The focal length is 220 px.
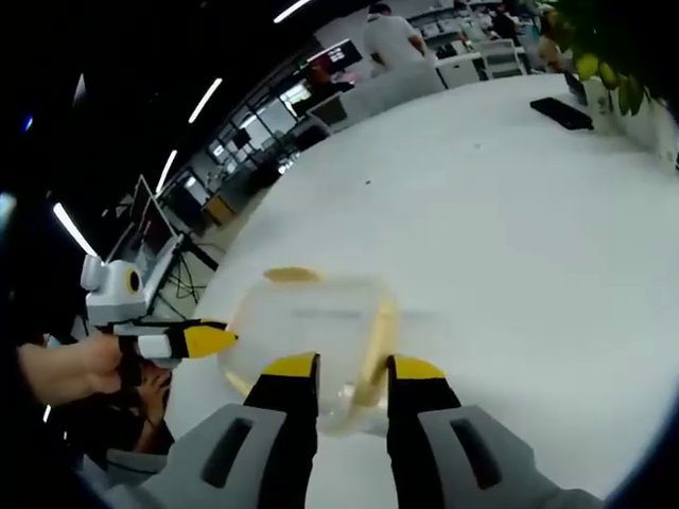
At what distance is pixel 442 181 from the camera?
0.947ft

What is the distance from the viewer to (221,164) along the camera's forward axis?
4.38 m

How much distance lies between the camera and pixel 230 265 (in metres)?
0.54

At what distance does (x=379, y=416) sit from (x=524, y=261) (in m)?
0.18

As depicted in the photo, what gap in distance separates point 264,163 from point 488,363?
5.11m

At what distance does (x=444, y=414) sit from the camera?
54 mm

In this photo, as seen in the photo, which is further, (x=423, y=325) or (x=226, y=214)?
(x=226, y=214)

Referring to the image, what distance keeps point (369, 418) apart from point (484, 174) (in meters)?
0.31

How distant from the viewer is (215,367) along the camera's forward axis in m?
0.30

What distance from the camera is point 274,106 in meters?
4.01

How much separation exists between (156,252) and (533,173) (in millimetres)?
1084

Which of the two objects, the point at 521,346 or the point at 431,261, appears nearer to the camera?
the point at 521,346

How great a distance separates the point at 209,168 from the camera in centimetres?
433.7

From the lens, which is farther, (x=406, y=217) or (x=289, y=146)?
(x=289, y=146)

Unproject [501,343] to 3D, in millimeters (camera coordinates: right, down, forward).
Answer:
(115, 64, 132)

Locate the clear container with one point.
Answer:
(313, 339)

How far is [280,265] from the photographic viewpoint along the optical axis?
1.249ft

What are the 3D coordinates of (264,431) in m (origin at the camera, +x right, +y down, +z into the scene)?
(-0.024, 0.049, 0.047)
